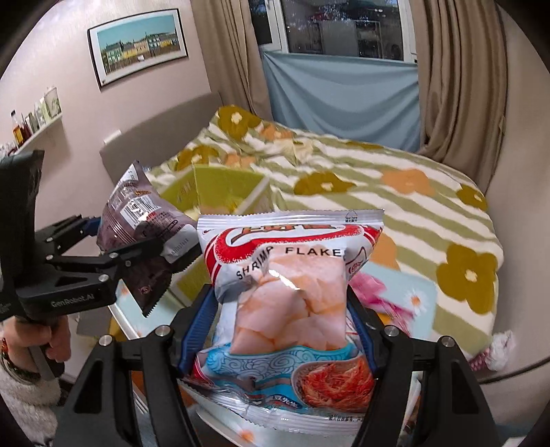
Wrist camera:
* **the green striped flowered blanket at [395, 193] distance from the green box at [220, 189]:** 703 mm
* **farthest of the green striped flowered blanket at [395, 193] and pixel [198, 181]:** the green striped flowered blanket at [395, 193]
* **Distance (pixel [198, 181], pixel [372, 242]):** 539 mm
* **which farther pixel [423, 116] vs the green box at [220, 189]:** pixel [423, 116]
